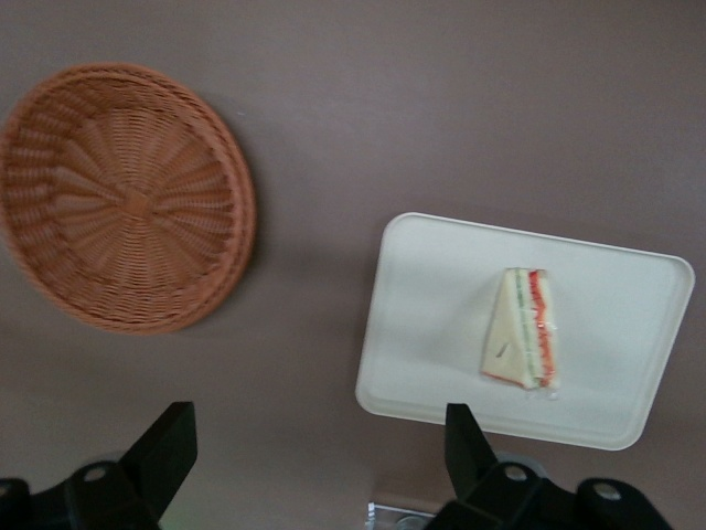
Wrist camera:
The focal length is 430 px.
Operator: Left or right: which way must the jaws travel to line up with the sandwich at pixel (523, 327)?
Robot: right
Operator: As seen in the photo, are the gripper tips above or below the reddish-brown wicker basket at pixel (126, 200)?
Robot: below
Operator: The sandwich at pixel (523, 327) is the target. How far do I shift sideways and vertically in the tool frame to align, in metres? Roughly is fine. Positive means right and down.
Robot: [0.20, 0.06]
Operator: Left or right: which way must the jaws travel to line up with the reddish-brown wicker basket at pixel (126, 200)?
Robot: left
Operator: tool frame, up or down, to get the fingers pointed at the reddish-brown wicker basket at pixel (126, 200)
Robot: up
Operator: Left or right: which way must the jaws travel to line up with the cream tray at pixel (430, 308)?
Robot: right
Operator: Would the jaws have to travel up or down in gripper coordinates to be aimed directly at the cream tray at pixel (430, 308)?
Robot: down
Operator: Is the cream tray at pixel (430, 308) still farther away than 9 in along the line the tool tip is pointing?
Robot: yes
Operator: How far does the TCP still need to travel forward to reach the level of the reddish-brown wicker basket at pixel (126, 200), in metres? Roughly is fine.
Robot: 0.36
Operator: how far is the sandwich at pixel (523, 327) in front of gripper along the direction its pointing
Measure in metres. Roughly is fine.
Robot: 0.31
